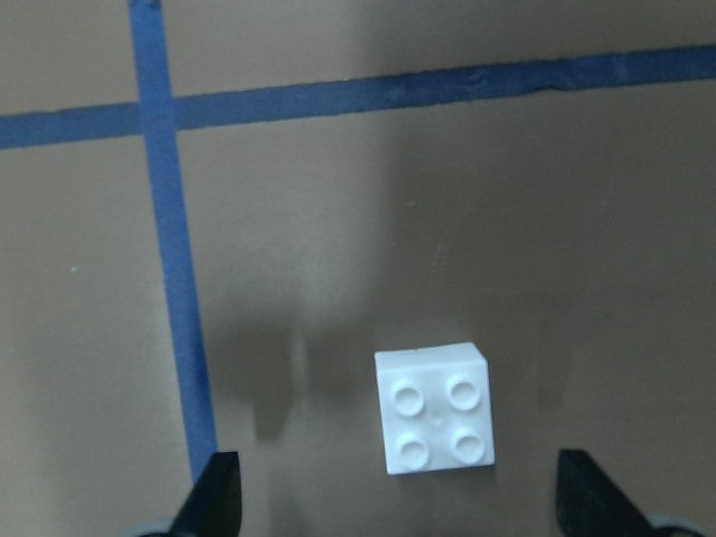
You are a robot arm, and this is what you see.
> How much jaw opening does the white block @ (433, 391) require? I need it in mm. Format: JSON
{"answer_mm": 32}
> what depth is the white block @ (433, 391) at
I need it in mm. Format: JSON
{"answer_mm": 153}
